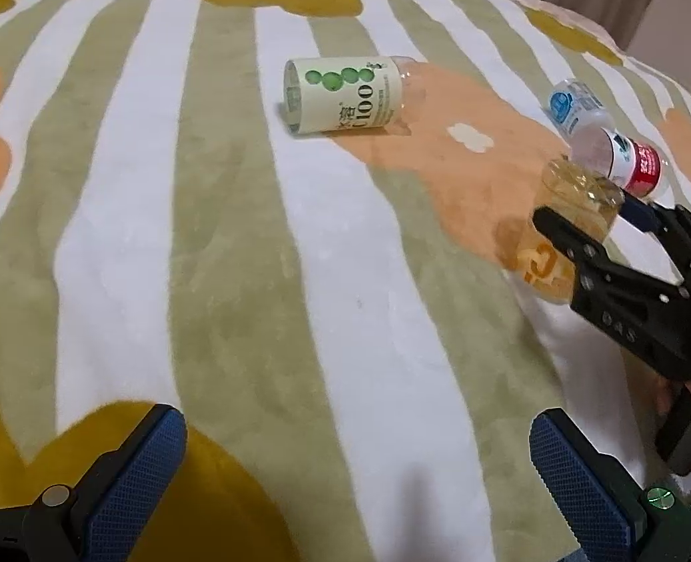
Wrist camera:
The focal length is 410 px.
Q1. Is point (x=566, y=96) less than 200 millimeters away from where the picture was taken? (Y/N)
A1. N

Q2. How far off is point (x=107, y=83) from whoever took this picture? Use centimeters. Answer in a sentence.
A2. Point (x=107, y=83) sits 30.0 centimeters from the camera.

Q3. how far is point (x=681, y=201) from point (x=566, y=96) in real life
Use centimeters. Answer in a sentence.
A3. The distance of point (x=566, y=96) from point (x=681, y=201) is about 22.4 centimeters.

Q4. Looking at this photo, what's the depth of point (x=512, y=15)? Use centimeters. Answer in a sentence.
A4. In this image, the depth of point (x=512, y=15) is roughly 56.4 centimeters.

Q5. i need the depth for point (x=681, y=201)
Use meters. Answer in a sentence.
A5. In this image, the depth of point (x=681, y=201) is roughly 0.408 meters.

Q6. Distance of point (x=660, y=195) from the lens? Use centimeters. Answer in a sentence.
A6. The camera sees point (x=660, y=195) at a depth of 37.1 centimeters.

